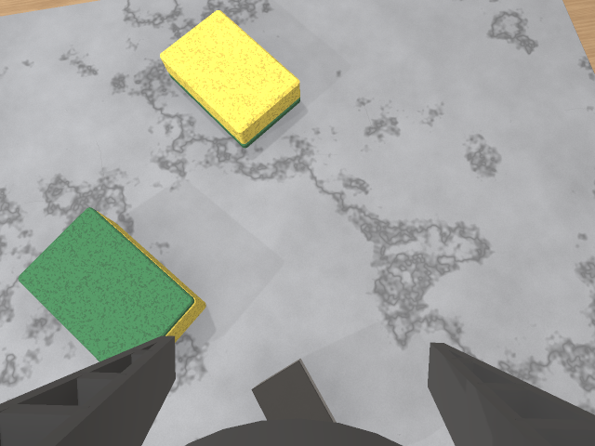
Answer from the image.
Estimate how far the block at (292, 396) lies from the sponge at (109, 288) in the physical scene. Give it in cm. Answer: around 13 cm
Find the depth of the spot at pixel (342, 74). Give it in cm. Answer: around 35 cm
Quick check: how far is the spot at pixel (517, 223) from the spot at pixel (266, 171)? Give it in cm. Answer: around 19 cm
